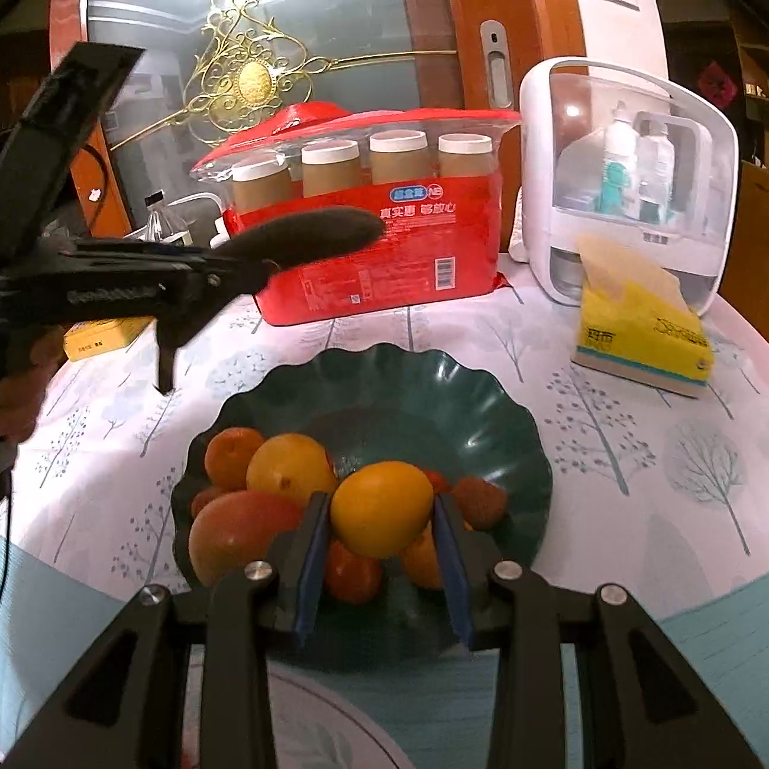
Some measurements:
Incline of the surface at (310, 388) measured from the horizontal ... 25 deg
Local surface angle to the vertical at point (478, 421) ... 62 deg
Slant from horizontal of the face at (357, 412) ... 5 deg
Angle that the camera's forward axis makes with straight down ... 50 deg
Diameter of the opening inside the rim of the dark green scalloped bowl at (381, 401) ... 8.8 inches
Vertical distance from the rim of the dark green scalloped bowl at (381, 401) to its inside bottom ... 0.8 inches
